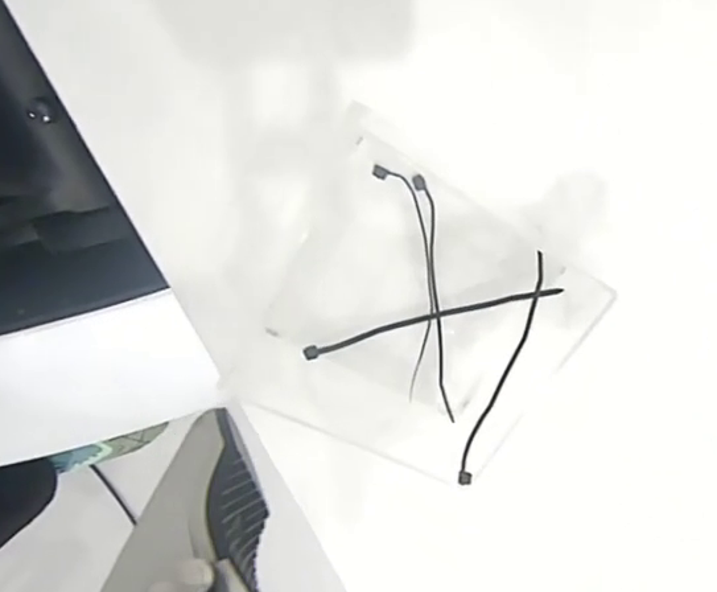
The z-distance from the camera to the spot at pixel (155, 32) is 203 mm.
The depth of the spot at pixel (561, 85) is 193 mm.
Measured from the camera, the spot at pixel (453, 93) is 198 mm away.
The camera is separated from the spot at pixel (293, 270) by 226 mm.
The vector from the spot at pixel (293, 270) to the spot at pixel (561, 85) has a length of 112 mm.
